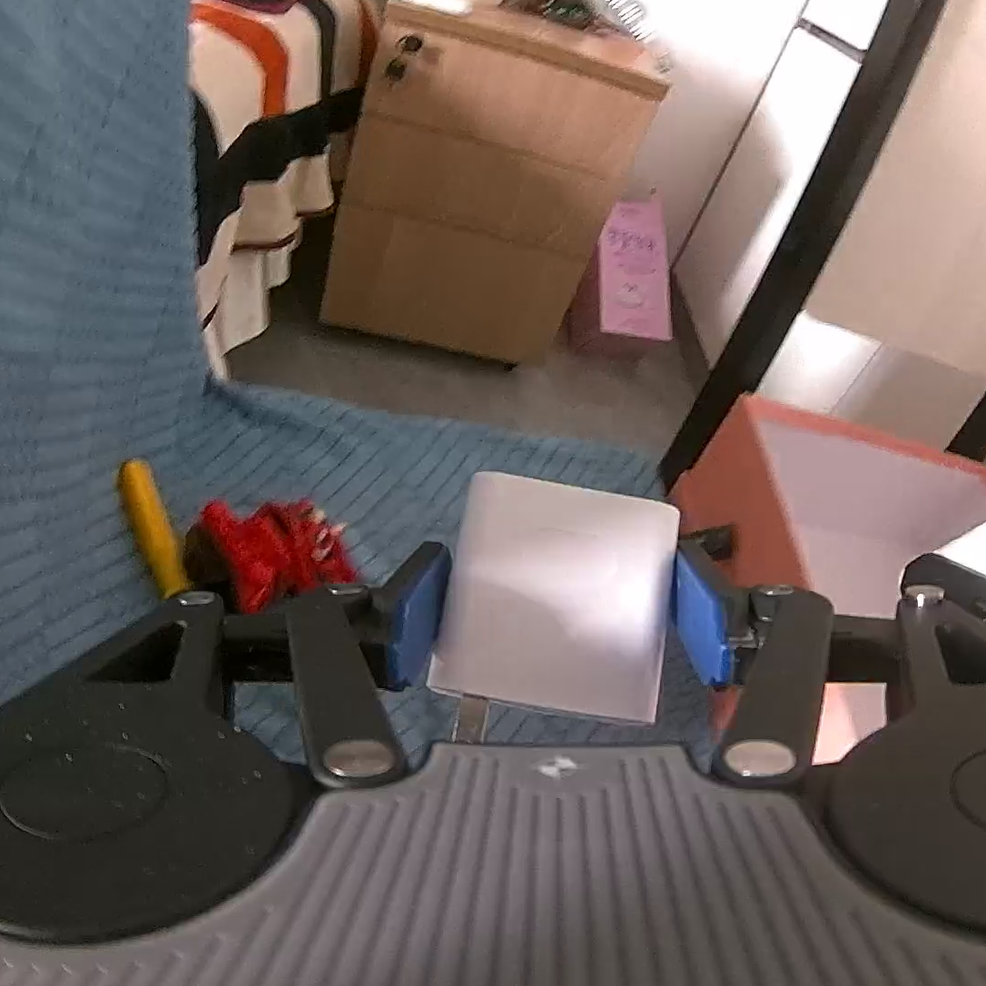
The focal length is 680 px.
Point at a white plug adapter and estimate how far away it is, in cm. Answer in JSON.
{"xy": [557, 600], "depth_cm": 12.7}
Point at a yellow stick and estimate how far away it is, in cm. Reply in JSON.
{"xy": [149, 523], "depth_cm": 37.0}
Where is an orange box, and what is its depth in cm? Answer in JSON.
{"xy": [744, 482], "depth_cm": 49.1}
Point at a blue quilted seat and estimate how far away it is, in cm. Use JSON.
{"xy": [17, 373], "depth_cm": 23.0}
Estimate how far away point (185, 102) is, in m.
0.341
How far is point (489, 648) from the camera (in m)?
0.123
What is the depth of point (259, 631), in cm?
8.8
